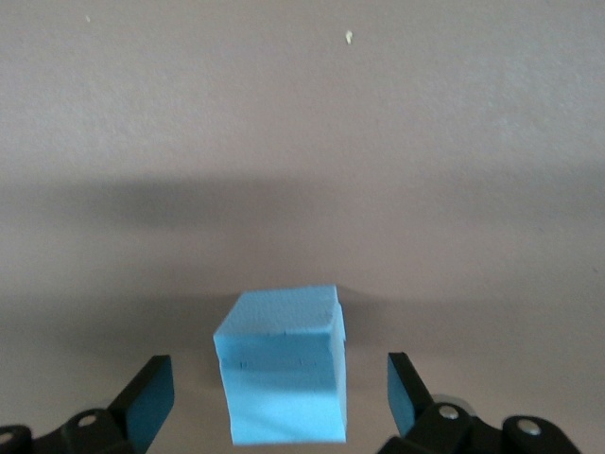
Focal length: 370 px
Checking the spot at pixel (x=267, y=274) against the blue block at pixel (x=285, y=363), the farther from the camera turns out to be the spot at pixel (x=267, y=274).
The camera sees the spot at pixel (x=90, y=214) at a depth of 23 cm.
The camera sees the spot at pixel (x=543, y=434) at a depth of 9 cm.
